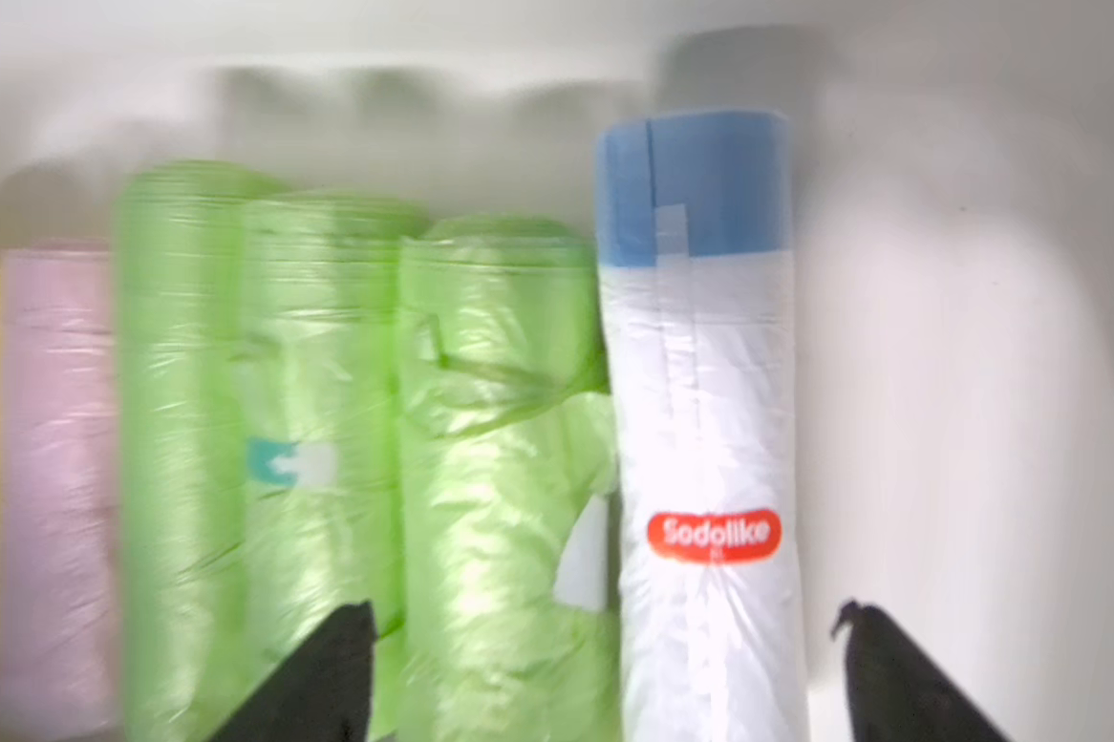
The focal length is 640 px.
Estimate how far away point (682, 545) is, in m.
0.139
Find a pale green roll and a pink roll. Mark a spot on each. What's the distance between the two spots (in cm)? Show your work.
Pale green roll: pixel (321, 243), depth: about 15.7 cm
Pink roll: pixel (53, 689), depth: about 19.2 cm
Difference across the image: about 15.6 cm
Depth difference = 19.2 - 15.7 = 3.5 cm
Straight-line distance = sqrt(difference across the image^2 + depth difference^2) = sqrt(15.6^2 + 3.5^2) = 16.0 cm
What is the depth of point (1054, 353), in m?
0.151
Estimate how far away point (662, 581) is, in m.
0.142
